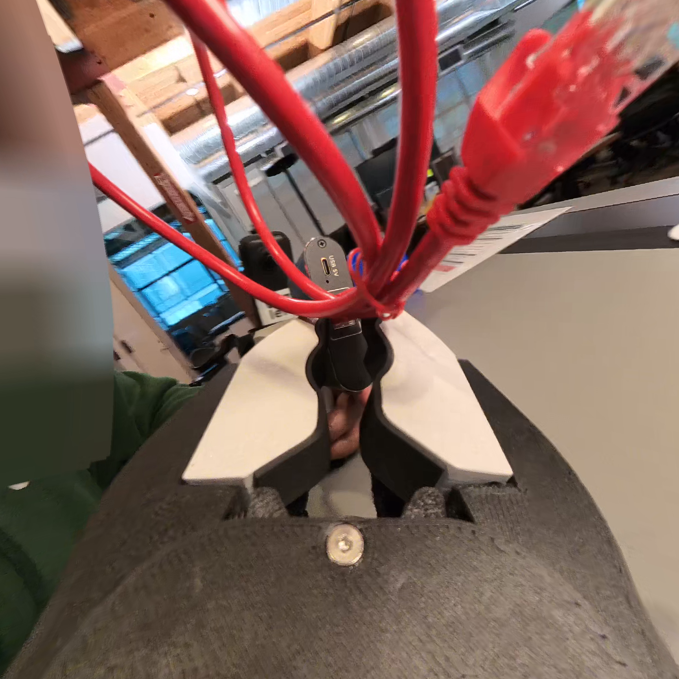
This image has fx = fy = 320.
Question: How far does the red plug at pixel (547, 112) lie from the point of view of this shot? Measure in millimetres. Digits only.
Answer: 43

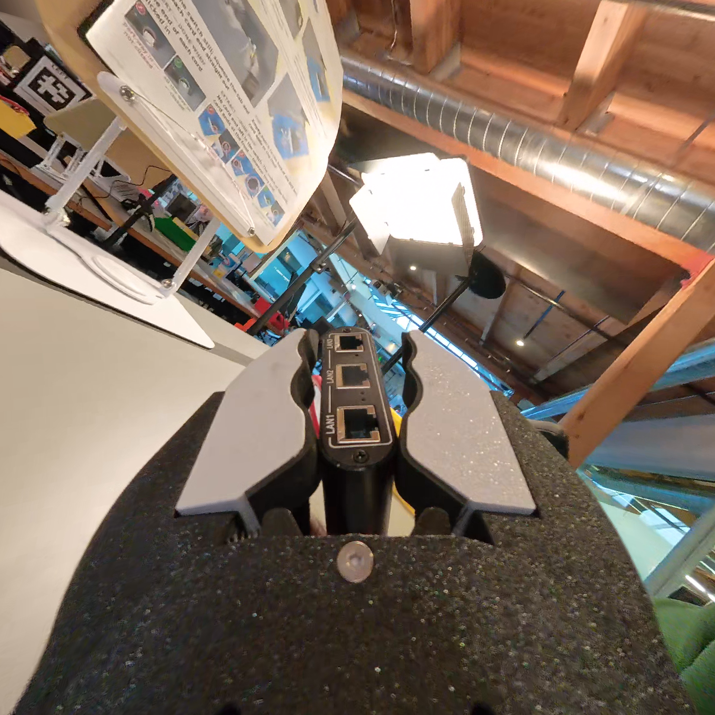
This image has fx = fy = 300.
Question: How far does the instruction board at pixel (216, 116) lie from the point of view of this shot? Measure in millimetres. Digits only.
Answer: 364

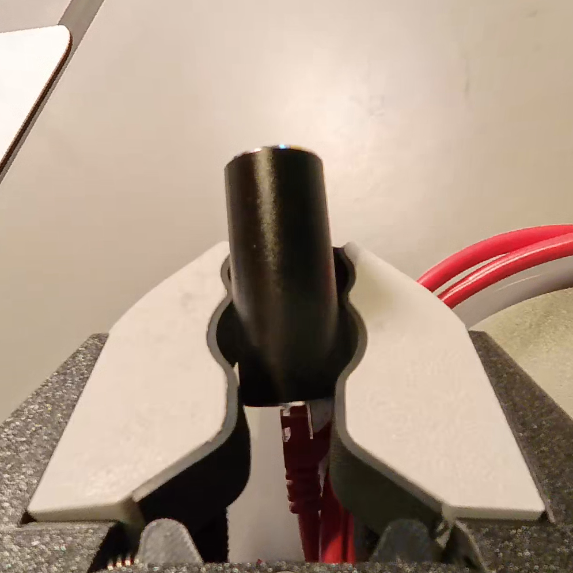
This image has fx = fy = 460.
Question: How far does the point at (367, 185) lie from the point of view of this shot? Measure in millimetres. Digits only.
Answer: 178

